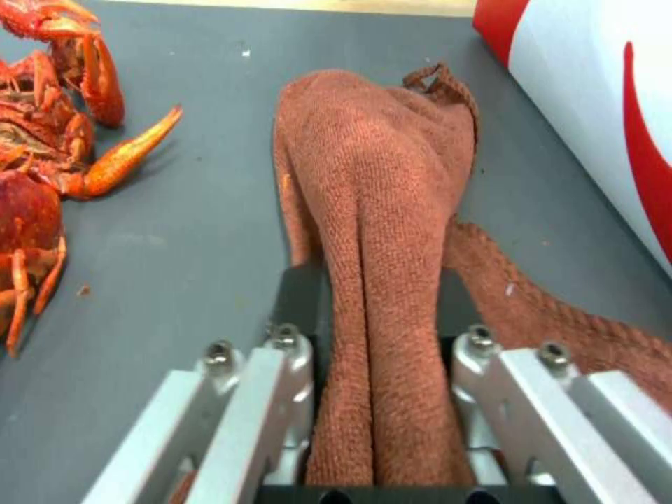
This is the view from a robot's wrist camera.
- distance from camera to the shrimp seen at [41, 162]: 15.0 cm
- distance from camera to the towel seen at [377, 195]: 10.6 cm
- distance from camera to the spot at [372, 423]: 8.2 cm
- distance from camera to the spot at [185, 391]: 6.9 cm
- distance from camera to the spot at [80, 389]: 10.8 cm
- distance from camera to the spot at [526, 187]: 17.7 cm
